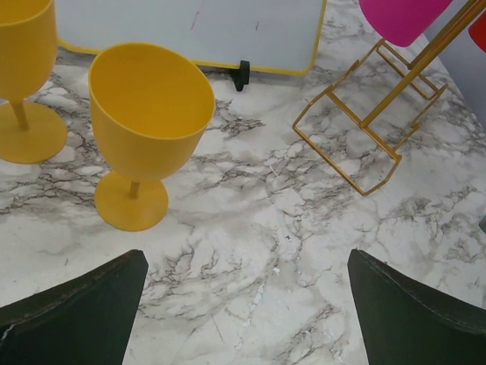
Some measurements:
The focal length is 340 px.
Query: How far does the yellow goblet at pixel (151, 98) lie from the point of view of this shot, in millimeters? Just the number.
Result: 277
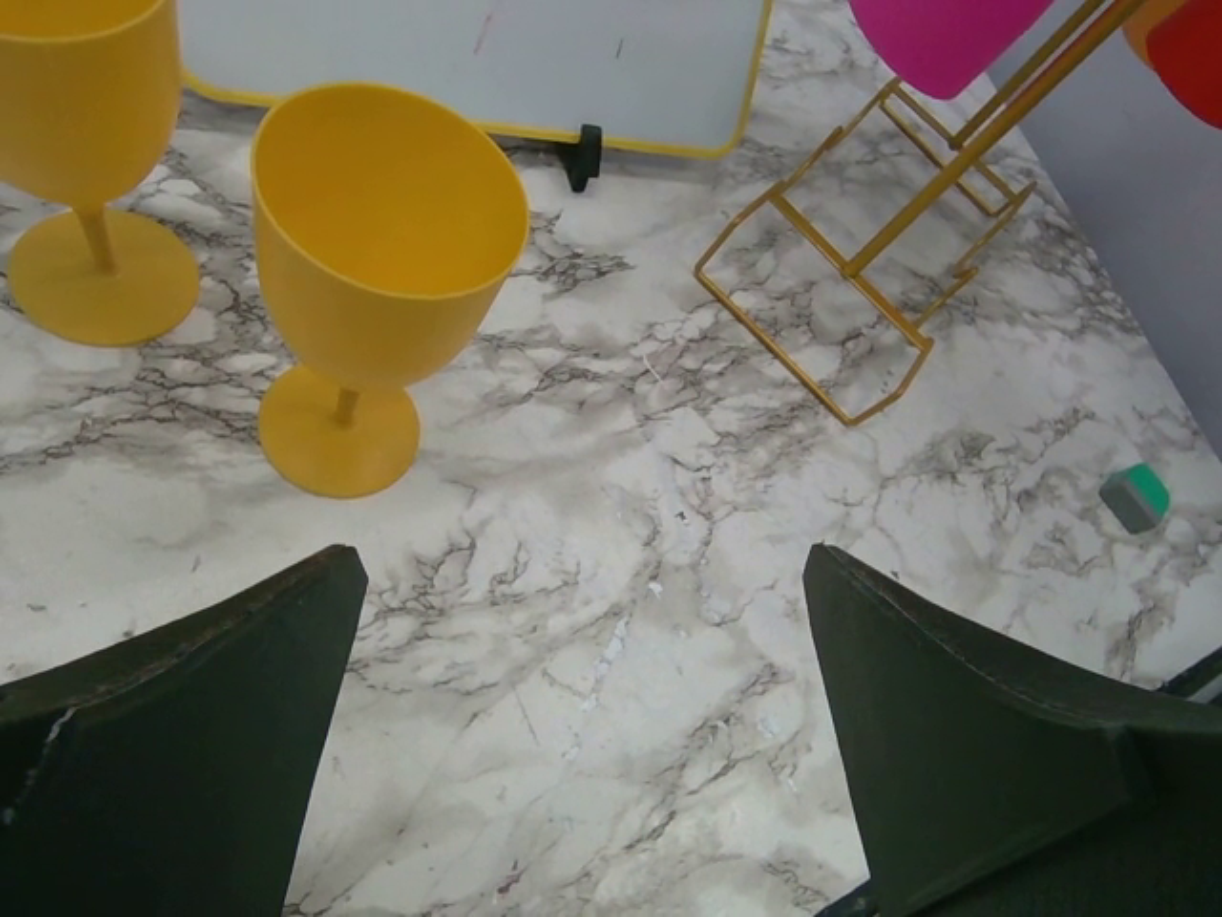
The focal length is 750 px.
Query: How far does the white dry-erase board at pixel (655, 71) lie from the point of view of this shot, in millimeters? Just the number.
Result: 472
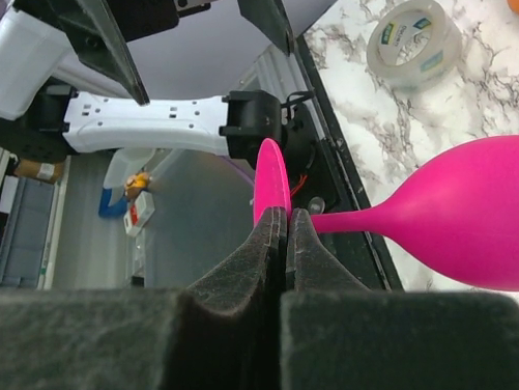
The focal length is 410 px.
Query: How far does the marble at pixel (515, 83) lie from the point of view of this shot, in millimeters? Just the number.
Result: 423
